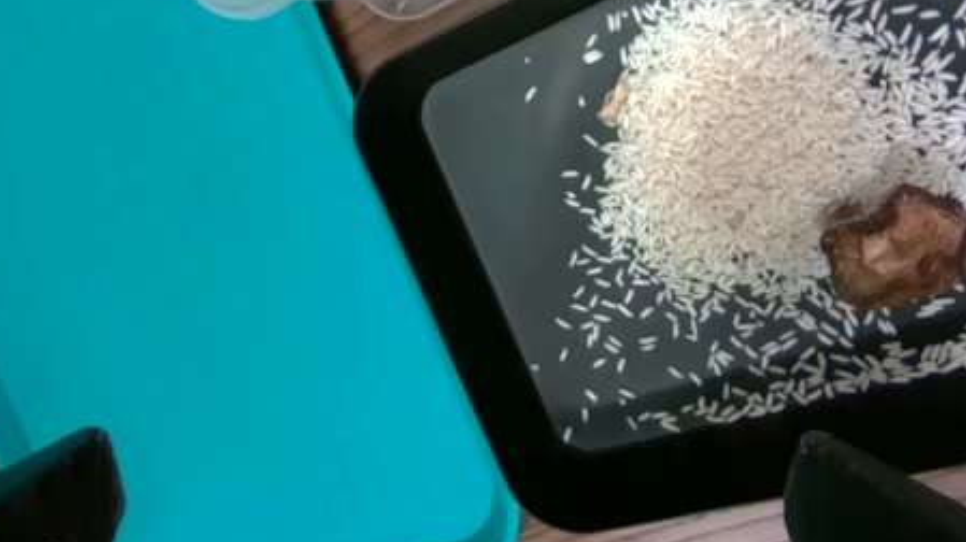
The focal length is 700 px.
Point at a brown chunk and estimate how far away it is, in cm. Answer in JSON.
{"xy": [902, 254], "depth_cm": 21.9}
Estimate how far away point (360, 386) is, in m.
0.323
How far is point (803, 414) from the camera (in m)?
0.259
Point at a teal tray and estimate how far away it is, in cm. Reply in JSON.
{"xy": [95, 132], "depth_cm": 34.3}
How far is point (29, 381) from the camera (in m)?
0.398
